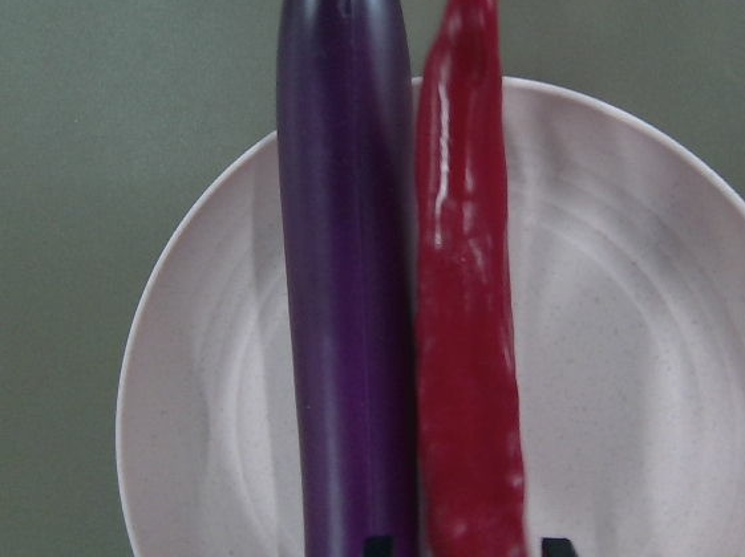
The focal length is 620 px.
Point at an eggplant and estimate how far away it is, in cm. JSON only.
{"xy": [343, 59], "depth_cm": 16.6}
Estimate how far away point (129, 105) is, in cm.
26.2
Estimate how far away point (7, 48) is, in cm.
27.9
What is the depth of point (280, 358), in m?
0.232
